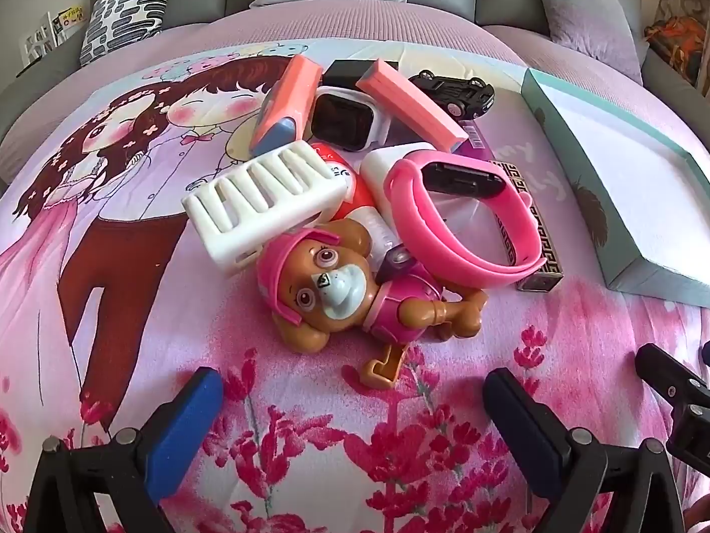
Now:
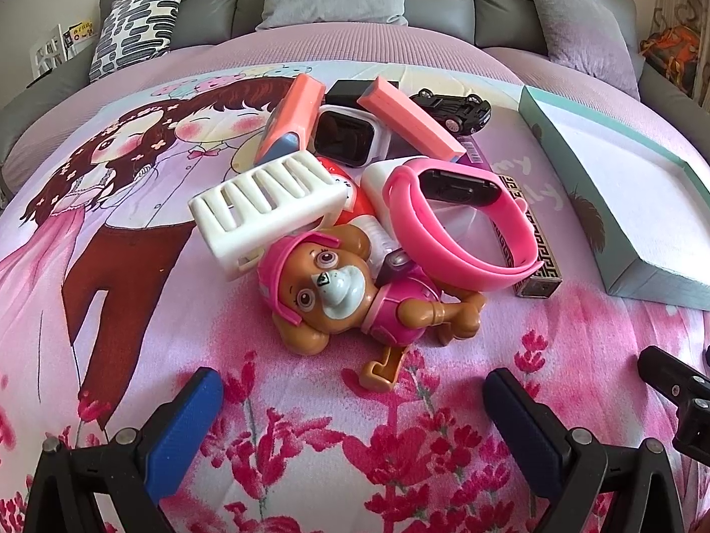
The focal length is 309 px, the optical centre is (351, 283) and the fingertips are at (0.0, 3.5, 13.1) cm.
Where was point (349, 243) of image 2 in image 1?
[349, 240]
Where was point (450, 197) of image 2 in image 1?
[453, 190]
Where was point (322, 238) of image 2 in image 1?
[322, 235]
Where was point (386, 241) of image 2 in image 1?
[386, 235]
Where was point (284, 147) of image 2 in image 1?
[280, 133]
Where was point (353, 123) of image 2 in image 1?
[351, 106]
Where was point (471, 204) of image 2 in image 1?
[474, 196]
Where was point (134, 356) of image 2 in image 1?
[133, 356]
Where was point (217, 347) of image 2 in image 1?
[217, 345]
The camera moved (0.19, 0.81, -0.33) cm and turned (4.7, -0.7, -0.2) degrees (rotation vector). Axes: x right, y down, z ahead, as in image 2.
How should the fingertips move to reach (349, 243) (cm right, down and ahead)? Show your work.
Same point in image 1: (349, 240)
Lens distortion: small
Corrected for the turn = (349, 240) rotated by (-4.7, 0.7, 0.2) degrees = (353, 266)
Parallax in y = 266 − 243 = 23 px
Pixels from centre = 266 − 283 = -17 px
Depth = (focal length × move down − pixels from centre × move ahead) ÷ parallax = (309 × 0.81 − (-17) × (-0.33)) ÷ 23 = (250.29 − 5.61) ÷ 23 = 244.68 ÷ 23 = 10.6 cm
Right of the camera = (x − centre x) × depth ÷ focal length = (349 − 351) × 10.6 ÷ 309 = -0.1 cm
Down from the camera = (y − centre y) × depth ÷ focal length = (243 − 283) × 10.6 ÷ 309 = -1.4 cm
From the fingertips = (right, down, depth) − fingertips = (-0.1, -1.4, 10.6) − (0.0, 3.5, 13.1) = (-0.1, -4.9, -2.5) cm
Between the fingers? no
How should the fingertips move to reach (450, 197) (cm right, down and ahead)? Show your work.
Same point in image 1: (453, 190)
Lens distortion: small
Corrected for the turn = (453, 190) rotated by (-4.7, 0.7, 0.2) degrees = (455, 217)
Parallax in y = 217 − 197 = 20 px
Pixels from centre = 217 − 283 = -66 px
Depth = (focal length × move down − pixels from centre × move ahead) ÷ parallax = (309 × 0.81 − (-66) × (-0.33)) ÷ 20 = (250.29 − 21.78) ÷ 20 = 228.51 ÷ 20 = 11.4 cm
Right of the camera ≈ 3.9 cm
Down from the camera ≈ -3.4 cm
From the fingertips = (right, down, depth) − fingertips = (3.9, -3.4, 11.4) − (0.0, 3.5, 13.1) = (3.9, -6.9, -1.7) cm
Between the fingers? no
